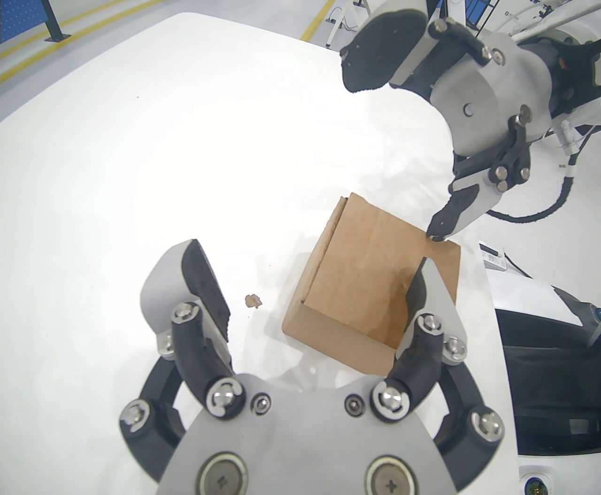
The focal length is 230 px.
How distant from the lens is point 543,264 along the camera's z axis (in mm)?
1240

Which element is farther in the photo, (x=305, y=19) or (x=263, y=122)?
(x=305, y=19)

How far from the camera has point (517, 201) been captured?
1.499 metres

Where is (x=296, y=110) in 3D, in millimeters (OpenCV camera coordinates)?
(-14, -210, 337)

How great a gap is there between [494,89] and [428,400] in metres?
0.223

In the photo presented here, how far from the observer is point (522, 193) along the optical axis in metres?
1.571

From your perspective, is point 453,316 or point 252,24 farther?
point 252,24

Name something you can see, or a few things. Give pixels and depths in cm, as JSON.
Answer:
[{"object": "carton", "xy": [371, 275], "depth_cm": 11.9}, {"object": "tiny brown scrap", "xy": [254, 300], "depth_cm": 18.4}]

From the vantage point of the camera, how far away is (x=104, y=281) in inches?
6.57

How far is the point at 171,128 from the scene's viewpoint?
263 millimetres

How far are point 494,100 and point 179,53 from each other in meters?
0.466

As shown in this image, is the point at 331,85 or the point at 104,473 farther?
the point at 331,85

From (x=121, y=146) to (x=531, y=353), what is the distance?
0.949m

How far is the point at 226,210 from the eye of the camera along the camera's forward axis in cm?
22.3

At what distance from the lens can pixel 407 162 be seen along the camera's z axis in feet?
1.071

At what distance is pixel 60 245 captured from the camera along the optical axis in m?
0.172

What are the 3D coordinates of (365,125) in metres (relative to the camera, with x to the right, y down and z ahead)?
(0.094, -0.197, 0.355)

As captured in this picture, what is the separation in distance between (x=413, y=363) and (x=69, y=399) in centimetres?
20.2
